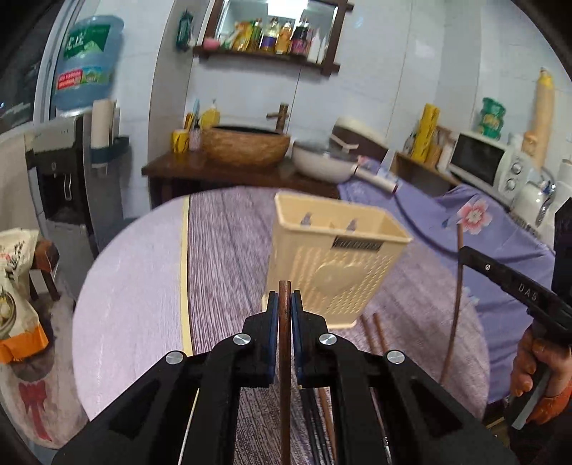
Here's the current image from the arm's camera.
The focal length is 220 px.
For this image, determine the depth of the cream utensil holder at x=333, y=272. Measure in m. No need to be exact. 0.21 meters.
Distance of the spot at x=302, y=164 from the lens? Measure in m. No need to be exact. About 0.83 meters from the camera.
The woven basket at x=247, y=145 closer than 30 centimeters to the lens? No.
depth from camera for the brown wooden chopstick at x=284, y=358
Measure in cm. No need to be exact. Somewhere near 11 centimeters.
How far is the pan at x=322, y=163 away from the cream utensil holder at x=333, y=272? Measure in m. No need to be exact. It's about 0.66 meters.
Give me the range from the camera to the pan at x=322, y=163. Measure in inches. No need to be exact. I'd estimate 31 inches.
